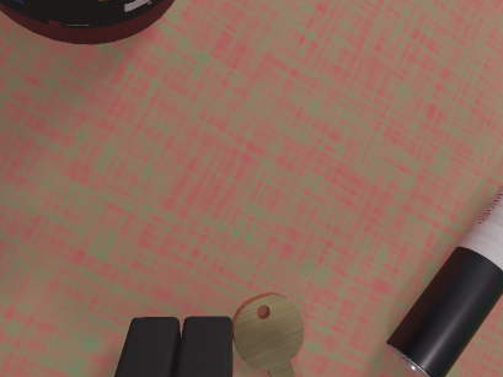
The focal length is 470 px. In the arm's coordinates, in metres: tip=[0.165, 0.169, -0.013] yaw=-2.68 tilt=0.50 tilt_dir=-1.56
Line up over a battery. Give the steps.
Battery: pixel (471, 283)
Spot straight below the gripper: (180, 335)
Gap right in the picture ~ 0.084 m
Gap up in the picture ~ 0.013 m
Picture right, in the arm's axes = (cos(yaw), sin(yaw)) = (cos(-2.68), sin(-2.68)) = (-0.895, -0.445)
Picture up, in the arm's axes = (-sin(yaw), cos(yaw)) = (0.445, -0.895)
Move = gap right * picture right + gap up * picture up = 0.084 * (-0.895, -0.445) + 0.013 * (0.445, -0.895) = (-0.069, -0.049) m
Target = tip + move = (0.165, 0.169) + (-0.069, -0.049) = (0.096, 0.120) m
Length of the move = sqrt((-0.069)**2 + (-0.049)**2) = 0.085 m
Lined up to begin with (within 0.02 m)? 0.085 >= 0.02, so no
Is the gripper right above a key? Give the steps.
Key: pixel (274, 355)
Spot straight below the gripper: (180, 335)
Gap right in the picture ~ 0.027 m
Gap up in the picture ~ -0.007 m
Picture right, in the arm's axes = (cos(yaw), sin(yaw)) = (cos(-2.68), sin(-2.68)) = (-0.895, -0.445)
Picture up, in the arm's axes = (-sin(yaw), cos(yaw)) = (0.445, -0.895)
Move = gap right * picture right + gap up * picture up = 0.027 * (-0.895, -0.445) + (-0.007) * (0.445, -0.895) = (-0.027, -0.006) m
Target = tip + move = (0.165, 0.169) + (-0.027, -0.006) = (0.138, 0.163) m
Length of the move = sqrt((-0.027)**2 + (-0.006)**2) = 0.028 m
Lined up (within 0.02 m)? 0.028 >= 0.02, so no
